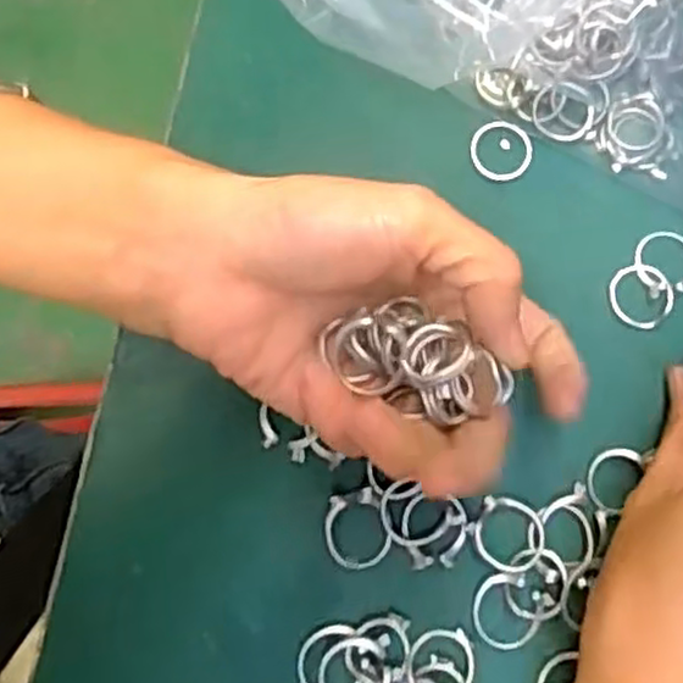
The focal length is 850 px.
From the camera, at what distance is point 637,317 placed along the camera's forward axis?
29.1 cm

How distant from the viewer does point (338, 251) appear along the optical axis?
0.748 ft

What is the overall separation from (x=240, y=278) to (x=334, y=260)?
28mm

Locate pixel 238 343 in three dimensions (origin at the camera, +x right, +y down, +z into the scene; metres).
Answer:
(-0.028, -0.001, 0.251)

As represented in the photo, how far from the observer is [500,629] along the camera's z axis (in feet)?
0.937

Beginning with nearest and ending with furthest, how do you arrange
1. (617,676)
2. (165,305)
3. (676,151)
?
1. (617,676)
2. (165,305)
3. (676,151)

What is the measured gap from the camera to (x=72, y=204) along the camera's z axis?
10.04 inches

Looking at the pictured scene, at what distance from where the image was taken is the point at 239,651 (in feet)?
0.964

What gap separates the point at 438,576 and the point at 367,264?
0.114 meters

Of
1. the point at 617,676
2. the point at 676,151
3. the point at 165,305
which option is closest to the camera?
the point at 617,676

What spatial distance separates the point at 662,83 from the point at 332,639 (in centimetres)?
21.7

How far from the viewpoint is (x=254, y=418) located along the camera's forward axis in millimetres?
299

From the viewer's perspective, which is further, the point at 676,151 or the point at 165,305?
the point at 676,151

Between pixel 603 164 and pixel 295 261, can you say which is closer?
pixel 295 261

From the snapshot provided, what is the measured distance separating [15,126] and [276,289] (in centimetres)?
9.6

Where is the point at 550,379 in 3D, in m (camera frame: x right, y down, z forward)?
(0.062, 0.011, 0.254)

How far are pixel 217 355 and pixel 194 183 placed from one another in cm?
5.0

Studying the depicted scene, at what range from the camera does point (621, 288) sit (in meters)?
0.291

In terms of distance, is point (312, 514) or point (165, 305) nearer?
point (165, 305)

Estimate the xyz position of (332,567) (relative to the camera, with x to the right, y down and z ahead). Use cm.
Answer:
(-0.1, 6.8, 29.2)

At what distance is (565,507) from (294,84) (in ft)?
0.589

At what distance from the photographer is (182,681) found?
0.967 feet

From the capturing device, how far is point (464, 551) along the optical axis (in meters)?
0.288
